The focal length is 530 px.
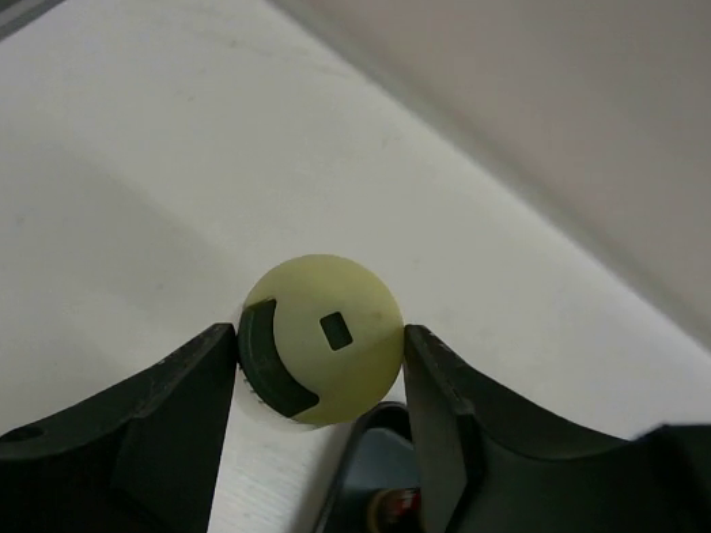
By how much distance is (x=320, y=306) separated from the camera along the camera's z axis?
144 mm

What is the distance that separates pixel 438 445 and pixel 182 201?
0.355 meters

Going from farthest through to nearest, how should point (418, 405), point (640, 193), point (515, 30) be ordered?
point (640, 193) → point (515, 30) → point (418, 405)

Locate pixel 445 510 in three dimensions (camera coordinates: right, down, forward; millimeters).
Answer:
(16, 44, 95)

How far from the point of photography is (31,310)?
0.323 metres

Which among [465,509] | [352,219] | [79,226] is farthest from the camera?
[352,219]

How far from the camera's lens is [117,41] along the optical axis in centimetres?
44.3

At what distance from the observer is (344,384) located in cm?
14.1

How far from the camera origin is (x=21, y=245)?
1.101ft

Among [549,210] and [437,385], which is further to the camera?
[549,210]

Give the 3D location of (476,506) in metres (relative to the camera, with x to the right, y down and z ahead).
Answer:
(0.017, 0.033, 0.073)

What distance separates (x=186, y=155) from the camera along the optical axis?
0.430 m

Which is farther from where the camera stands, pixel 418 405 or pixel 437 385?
pixel 418 405

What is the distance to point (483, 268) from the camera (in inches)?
21.89

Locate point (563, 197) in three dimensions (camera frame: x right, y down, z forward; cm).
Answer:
(25.0, -8.2, 64.8)

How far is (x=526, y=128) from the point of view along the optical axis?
0.601 meters

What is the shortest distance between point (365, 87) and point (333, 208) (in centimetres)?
17.5

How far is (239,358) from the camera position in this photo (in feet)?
0.460

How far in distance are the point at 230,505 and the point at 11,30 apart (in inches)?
15.31

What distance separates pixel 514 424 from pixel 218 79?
0.472 metres

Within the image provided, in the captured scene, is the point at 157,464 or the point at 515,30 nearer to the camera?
the point at 157,464

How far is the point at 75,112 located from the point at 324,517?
1.134ft

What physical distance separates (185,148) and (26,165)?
0.118 metres
